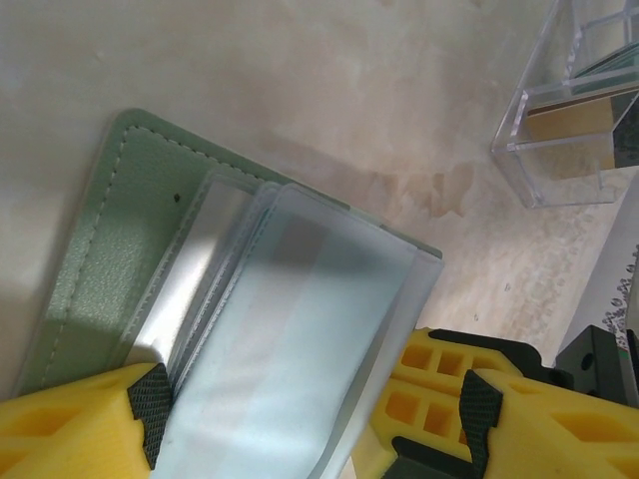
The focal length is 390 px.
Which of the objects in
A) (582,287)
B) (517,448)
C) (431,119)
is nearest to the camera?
(517,448)

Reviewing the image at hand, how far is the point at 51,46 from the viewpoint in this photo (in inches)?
2.54

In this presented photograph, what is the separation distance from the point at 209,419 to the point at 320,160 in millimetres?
79

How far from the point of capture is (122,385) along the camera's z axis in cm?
7.8

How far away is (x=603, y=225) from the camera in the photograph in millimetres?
539

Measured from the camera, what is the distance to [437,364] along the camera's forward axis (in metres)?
0.139

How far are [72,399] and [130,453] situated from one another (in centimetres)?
1.6

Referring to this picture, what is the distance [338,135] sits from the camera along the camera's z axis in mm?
119

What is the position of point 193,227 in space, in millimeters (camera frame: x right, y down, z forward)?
(-28, -4, 91)

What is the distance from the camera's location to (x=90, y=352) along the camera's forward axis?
84 millimetres

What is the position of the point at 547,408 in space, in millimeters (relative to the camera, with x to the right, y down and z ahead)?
(42, 30, 70)

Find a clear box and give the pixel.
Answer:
(574,110)

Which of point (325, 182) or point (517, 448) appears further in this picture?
point (325, 182)

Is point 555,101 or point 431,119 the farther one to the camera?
point 555,101

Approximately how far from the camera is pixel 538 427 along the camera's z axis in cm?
6.4

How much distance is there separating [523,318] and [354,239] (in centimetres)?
34.4

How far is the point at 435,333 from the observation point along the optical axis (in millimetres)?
150

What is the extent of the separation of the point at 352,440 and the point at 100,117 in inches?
4.57
